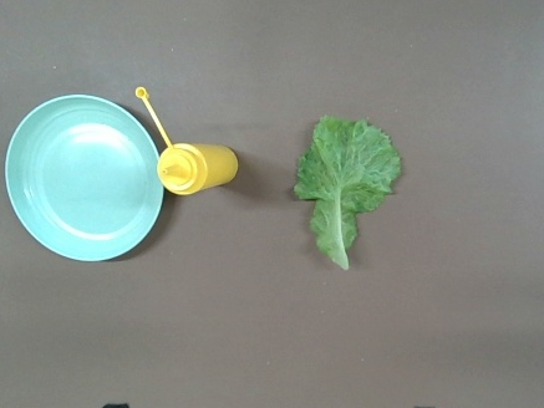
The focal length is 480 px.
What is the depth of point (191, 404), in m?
0.643
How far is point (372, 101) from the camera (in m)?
0.555
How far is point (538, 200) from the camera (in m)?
0.559
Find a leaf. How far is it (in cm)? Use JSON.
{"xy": [350, 166], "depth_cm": 55.7}
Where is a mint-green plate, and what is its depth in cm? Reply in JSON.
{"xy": [85, 188], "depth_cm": 59.7}
